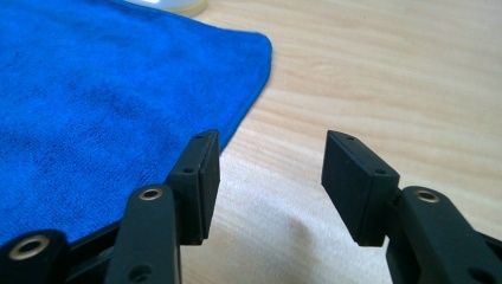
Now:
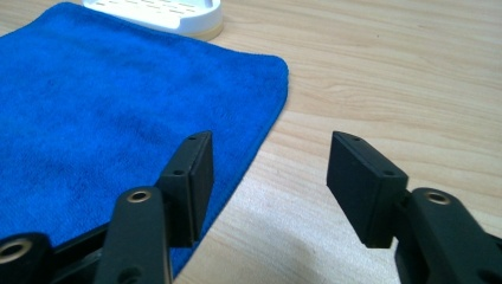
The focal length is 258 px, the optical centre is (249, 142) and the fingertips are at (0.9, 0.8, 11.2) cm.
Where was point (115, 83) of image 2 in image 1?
[89, 56]
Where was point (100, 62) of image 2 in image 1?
[74, 35]
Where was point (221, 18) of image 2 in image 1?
out of view
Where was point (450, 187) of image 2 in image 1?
[429, 165]
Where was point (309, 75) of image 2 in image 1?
[293, 53]
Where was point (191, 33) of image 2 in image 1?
[172, 8]
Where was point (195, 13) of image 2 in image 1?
out of view
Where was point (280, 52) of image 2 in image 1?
[264, 30]
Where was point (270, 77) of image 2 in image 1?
[253, 54]
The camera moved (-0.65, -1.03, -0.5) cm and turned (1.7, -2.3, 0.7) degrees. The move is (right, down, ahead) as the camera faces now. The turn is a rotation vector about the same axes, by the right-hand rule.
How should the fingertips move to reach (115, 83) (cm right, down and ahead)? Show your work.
Match in image 1: (89, 56)
Lens distortion: small
Without the rotation = (89, 56) rotated by (-1.7, 2.3, -0.7) degrees = (103, 68)
Disparity in y = 68 - 83 = -15 px
Pixels from centre = 68 - 142 = -74 px
Depth = (focal length * move down - pixels from centre * move ahead) / disparity = (258 * (-1.03) - (-74) * (-0.5)) / (-15) = (-265.74 - 37) / (-15) = -302.74 / (-15) = 20.2 cm
Right of the camera = (x - centre x) * depth / focal length = (115 - 249) * 20.2 / 258 = -10.5 cm
Down from the camera = (y - centre y) * depth / focal length = (83 - 142) * 20.2 / 258 = -4.6 cm
Offset = (right, down, depth) - fingertips = (-10.5, -4.6, 20.2) - (0.9, 0.8, 11.2) = (-11.4, -5.4, 9.0) cm
Is that point where the fingertips would close? no
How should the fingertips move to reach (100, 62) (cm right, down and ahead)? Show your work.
Match in image 1: (74, 35)
Lens distortion: small
Without the rotation = (74, 35) rotated by (-1.7, 2.3, -0.7) degrees = (89, 48)
Disparity in y = 48 - 62 = -14 px
Pixels from centre = 48 - 142 = -94 px
Depth = (focal length * move down - pixels from centre * move ahead) / disparity = (258 * (-1.03) - (-94) * (-0.5)) / (-14) = (-265.74 - 47) / (-14) = -312.74 / (-14) = 22.3 cm
Right of the camera ≈ -13.1 cm
Down from the camera ≈ -7.1 cm
Offset = (right, down, depth) - fingertips = (-13.1, -7.1, 22.3) - (0.9, 0.8, 11.2) = (-14.0, -7.9, 11.1) cm
Is that point where the fingertips would close? no
